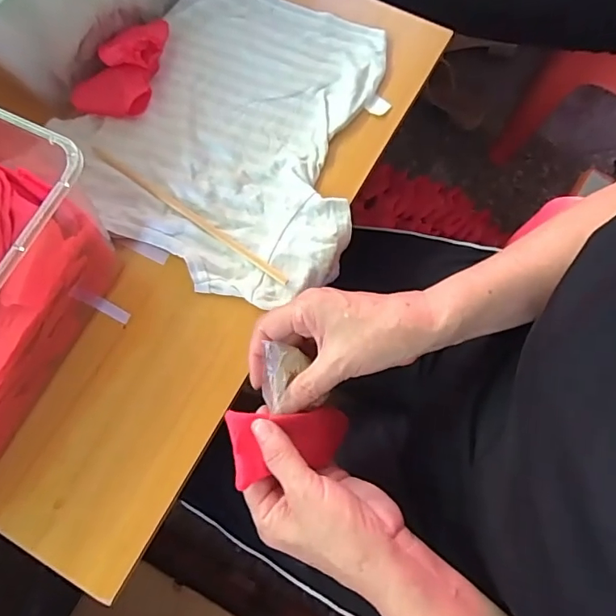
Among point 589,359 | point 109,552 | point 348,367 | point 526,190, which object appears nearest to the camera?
point 589,359

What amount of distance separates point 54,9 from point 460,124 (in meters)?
0.860

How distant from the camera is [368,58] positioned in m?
0.485

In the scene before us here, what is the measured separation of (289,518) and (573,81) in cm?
78.0

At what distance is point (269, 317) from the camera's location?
342 millimetres

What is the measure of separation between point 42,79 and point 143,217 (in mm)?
154

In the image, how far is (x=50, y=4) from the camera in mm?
421

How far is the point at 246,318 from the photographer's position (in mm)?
410

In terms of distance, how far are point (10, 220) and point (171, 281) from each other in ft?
0.429

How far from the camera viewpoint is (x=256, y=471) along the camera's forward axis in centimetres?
32.6

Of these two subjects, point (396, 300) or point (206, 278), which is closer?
point (396, 300)

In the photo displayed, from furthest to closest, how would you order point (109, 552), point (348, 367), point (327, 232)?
point (327, 232) > point (109, 552) > point (348, 367)

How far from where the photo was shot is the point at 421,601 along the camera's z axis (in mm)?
280

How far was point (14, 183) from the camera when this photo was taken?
1.239 ft

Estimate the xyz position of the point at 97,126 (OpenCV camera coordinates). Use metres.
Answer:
(-0.202, -0.174, 0.468)

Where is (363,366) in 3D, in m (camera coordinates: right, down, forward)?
(0.037, 0.039, 0.325)

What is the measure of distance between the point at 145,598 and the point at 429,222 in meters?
0.718

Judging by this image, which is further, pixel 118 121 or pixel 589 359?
pixel 118 121

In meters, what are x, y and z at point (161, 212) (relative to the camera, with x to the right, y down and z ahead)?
(-0.132, -0.085, 0.438)

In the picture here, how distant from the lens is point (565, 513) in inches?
8.67

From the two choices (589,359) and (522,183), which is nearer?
(589,359)

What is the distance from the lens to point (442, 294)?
1.098ft
